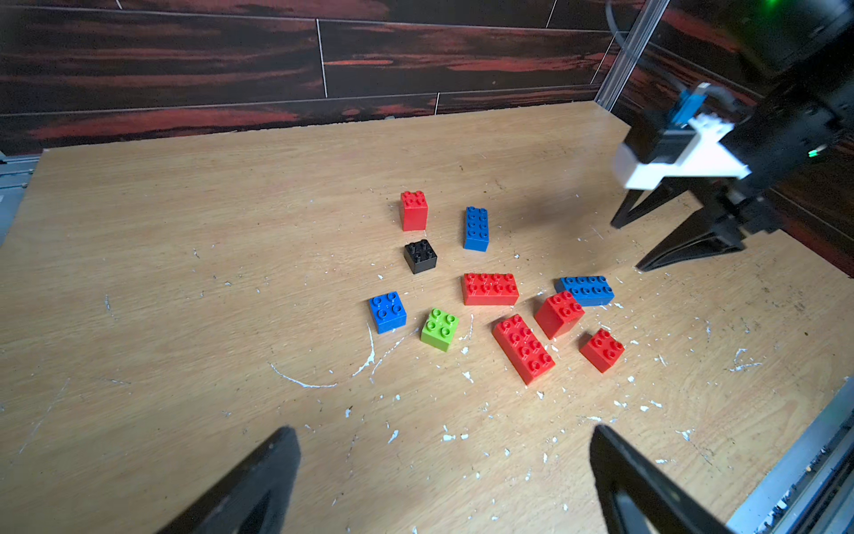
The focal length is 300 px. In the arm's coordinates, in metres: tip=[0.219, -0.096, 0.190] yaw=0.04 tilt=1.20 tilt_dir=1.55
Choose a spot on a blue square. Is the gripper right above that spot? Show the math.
Blue square: at (387, 306)
Where the gripper would land: (401, 505)
Gap right in the picture ≈ -0.028 m
Gap up in the picture ≈ 0.157 m
Picture right, in the arm's axes = (cos(yaw), sin(yaw)) = (cos(0.04), sin(0.04)) = (0.999, 0.040)
Picture up, in the arm's axes = (-sin(yaw), cos(yaw)) = (-0.040, 0.999)
Move = gap right * picture right + gap up * picture up = -0.028 * (0.999, 0.040) + 0.157 * (-0.040, 0.999) = (-0.034, 0.156) m
Target = tip + move = (0.219, -0.096) + (-0.034, 0.156) = (0.185, 0.060) m
Length of the move = sqrt((-0.034)^2 + 0.156^2) = 0.160 m
Lined up (within 0.02 m)? 0.160 >= 0.02, so no
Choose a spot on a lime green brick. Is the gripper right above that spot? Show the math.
Lime green brick: at (440, 327)
Where the gripper would land: (401, 505)
Gap right in the picture ≈ 0.030 m
Gap up in the picture ≈ 0.140 m
Picture right, in the arm's axes = (cos(yaw), sin(yaw)) = (cos(0.04), sin(0.04)) = (0.999, 0.040)
Picture up, in the arm's axes = (-sin(yaw), cos(yaw)) = (-0.040, 0.999)
Move = gap right * picture right + gap up * picture up = 0.030 * (0.999, 0.040) + 0.140 * (-0.040, 0.999) = (0.024, 0.141) m
Target = tip + move = (0.219, -0.096) + (0.024, 0.141) = (0.243, 0.045) m
Length of the move = sqrt(0.024^2 + 0.141^2) = 0.143 m
Lined up (within 0.02 m)? 0.143 >= 0.02, so no
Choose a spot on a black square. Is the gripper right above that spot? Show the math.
Black square: at (419, 252)
Where the gripper would land: (401, 505)
Gap right in the picture ≈ 0.003 m
Gap up in the picture ≈ 0.231 m
Picture right, in the arm's axes = (cos(yaw), sin(yaw)) = (cos(0.04), sin(0.04)) = (0.999, 0.040)
Picture up, in the arm's axes = (-sin(yaw), cos(yaw)) = (-0.040, 0.999)
Move = gap right * picture right + gap up * picture up = 0.003 * (0.999, 0.040) + 0.231 * (-0.040, 0.999) = (-0.006, 0.231) m
Target = tip + move = (0.219, -0.096) + (-0.006, 0.231) = (0.213, 0.135) m
Length of the move = sqrt((-0.006)^2 + 0.231^2) = 0.231 m
Lined up (within 0.02 m)? 0.231 >= 0.02, so no
